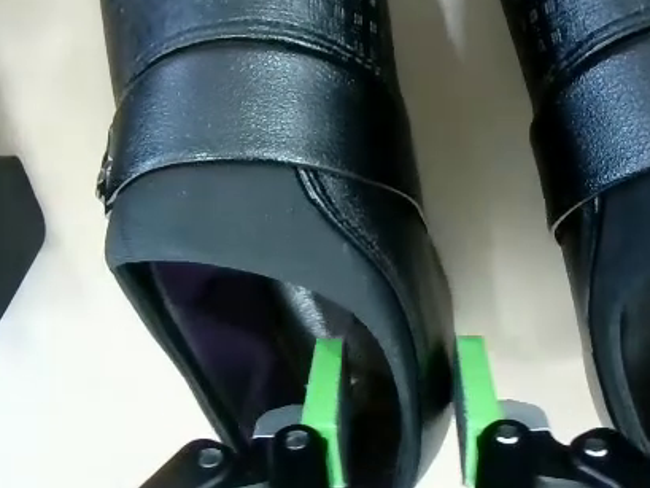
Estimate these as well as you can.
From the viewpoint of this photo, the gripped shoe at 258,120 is 10.4 cm away.
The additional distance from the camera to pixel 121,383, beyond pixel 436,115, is 11.8 cm.
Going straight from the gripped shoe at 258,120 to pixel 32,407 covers 33.0 cm.
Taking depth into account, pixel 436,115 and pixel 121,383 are 22.2 cm apart.
